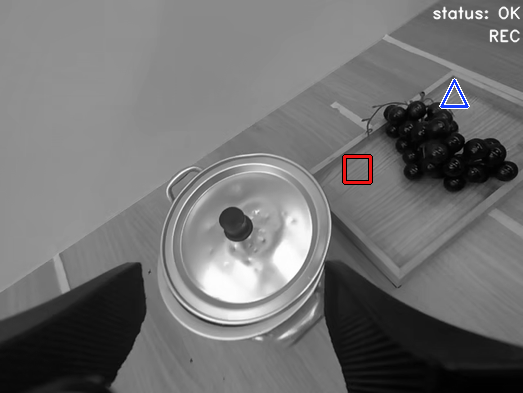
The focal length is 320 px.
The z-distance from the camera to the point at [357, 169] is 0.387 meters.
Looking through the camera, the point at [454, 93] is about 0.417 meters away.
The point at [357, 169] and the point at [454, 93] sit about 0.176 meters from each other.
